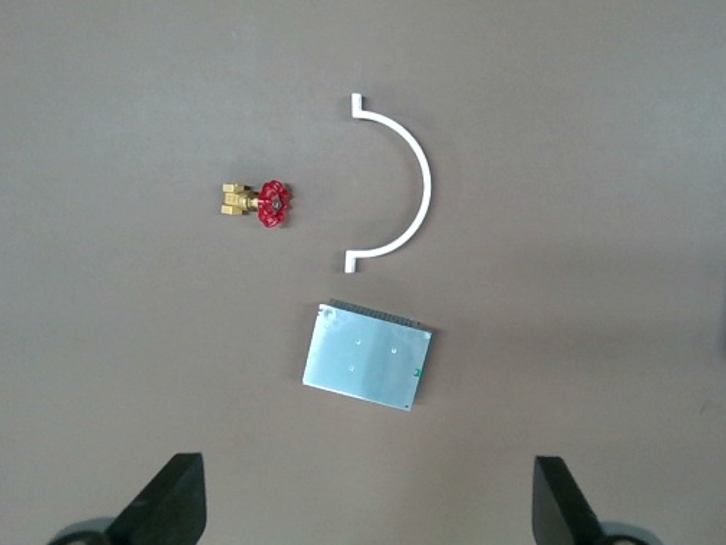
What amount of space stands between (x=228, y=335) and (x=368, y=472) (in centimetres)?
24.4

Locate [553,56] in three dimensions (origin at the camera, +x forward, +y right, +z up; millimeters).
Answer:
(597, 209, 236)

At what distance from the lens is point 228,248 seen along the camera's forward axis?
0.676 m

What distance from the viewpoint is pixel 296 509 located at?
28.45 inches

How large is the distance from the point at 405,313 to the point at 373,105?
24.1cm

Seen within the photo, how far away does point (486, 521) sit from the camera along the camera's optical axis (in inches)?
27.40

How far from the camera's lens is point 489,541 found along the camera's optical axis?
70.0cm

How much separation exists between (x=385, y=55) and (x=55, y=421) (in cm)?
61.2

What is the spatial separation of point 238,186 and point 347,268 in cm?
15.4

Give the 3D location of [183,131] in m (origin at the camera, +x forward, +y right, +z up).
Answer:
(0.659, -0.206, 0.162)

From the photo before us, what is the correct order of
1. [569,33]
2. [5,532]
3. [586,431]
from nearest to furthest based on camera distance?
[569,33] → [586,431] → [5,532]

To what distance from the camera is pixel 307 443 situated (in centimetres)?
70.6

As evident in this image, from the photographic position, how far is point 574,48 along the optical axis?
0.594 m

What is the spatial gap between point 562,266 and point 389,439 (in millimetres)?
298

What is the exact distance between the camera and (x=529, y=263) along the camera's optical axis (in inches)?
25.09

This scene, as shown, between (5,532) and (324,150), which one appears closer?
(324,150)

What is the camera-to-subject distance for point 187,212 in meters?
0.674

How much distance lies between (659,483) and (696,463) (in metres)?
0.052

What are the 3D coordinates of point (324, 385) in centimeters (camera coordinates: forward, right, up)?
(65.1, -4.4, -13.1)

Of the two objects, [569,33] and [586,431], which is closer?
[569,33]

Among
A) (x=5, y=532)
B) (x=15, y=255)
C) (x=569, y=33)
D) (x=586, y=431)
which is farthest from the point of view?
(x=5, y=532)

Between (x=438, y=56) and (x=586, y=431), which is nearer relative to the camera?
(x=438, y=56)

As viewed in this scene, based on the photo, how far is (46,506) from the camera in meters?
0.761
